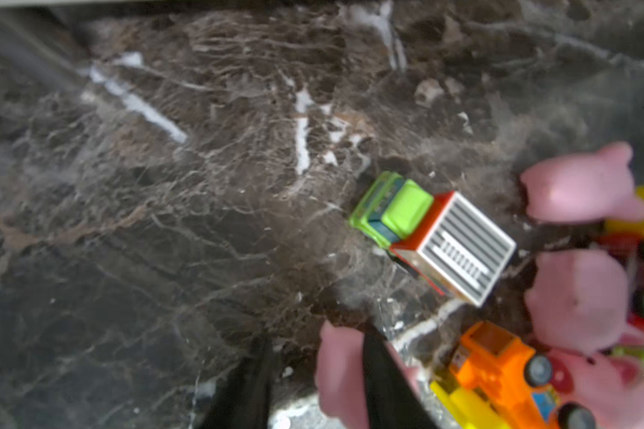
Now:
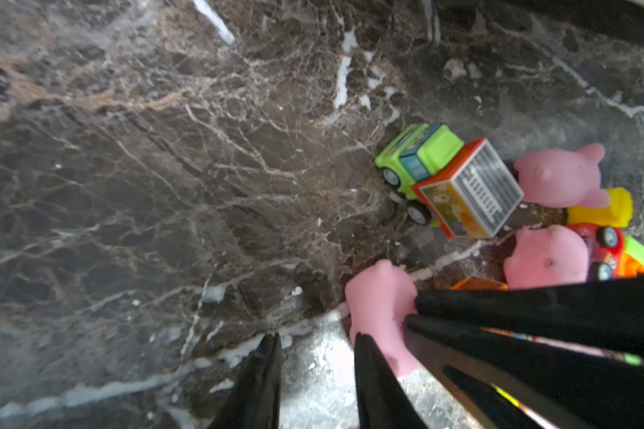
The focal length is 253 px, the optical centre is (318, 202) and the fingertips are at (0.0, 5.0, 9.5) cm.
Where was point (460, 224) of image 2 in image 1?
[445, 287]
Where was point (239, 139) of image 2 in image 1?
[206, 234]
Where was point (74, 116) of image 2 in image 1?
[58, 252]
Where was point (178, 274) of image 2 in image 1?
[170, 377]
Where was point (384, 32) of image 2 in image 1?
[340, 77]
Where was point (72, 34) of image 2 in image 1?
[45, 179]
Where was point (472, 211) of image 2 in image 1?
[450, 280]
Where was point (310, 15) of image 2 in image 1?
[257, 87]
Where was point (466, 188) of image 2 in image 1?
[438, 256]
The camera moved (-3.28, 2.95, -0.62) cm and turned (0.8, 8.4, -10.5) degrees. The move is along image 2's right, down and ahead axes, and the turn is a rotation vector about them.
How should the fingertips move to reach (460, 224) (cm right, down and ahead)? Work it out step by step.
Same point in image 1: (445, 287)
Lens distortion: small
Corrected for the turn = (445, 287) rotated by (-0.8, -8.4, 10.5) degrees = (386, 304)
Parallax in y = 304 - 224 = 80 px
Pixels from centre = 304 - 202 = 102 px
Depth = (focal length * move down - pixels from centre * move ahead) / parallax = (253 * 2.95 - 102 * (-0.62)) / 80 = (746.35 - (-63.24)) / 80 = 809.59 / 80 = 10.1 cm
Right of the camera = (x - centre x) * depth / focal length = (460 - 318) * 10.1 / 253 = 5.7 cm
Down from the camera = (y - centre y) * depth / focal length = (224 - 202) * 10.1 / 253 = 0.9 cm
Offset = (right, down, depth) - fingertips = (5.7, 0.9, 10.1) - (0.0, 5.0, 9.5) = (5.7, -4.1, 0.6) cm
Between the fingers? no
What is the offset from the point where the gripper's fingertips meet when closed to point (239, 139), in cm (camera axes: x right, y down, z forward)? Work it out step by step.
Same point in image 1: (206, 234)
Lens distortion: small
Corrected for the turn = (206, 234) rotated by (-0.8, -8.4, 10.5) degrees = (153, 214)
Parallax in x = 153 - 239 = -86 px
Pixels from centre = 153 - 318 = -165 px
Depth = (focal length * move right - pixels from centre * move ahead) / parallax = (253 * (-3.28) - (-165) * (-0.62)) / (-86) = (-829.84 - 102.3) / (-86) = -932.14 / (-86) = 10.8 cm
Right of the camera: about -3.4 cm
Down from the camera: about -2.5 cm
Offset = (right, down, depth) - fingertips = (-3.4, -2.5, 10.8) - (0.0, 5.0, 9.5) = (-3.4, -7.5, 1.3) cm
Between the fingers? no
